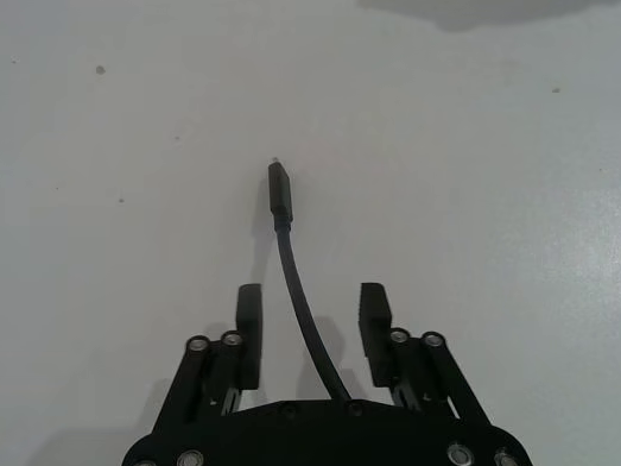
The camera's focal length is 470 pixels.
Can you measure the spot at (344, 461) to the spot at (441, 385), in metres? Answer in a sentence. My estimate is 0.048 m.
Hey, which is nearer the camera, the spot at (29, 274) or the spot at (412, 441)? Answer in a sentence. The closer one is the spot at (412, 441).
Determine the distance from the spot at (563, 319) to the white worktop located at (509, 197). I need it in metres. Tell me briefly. Approximately 0.060 m.
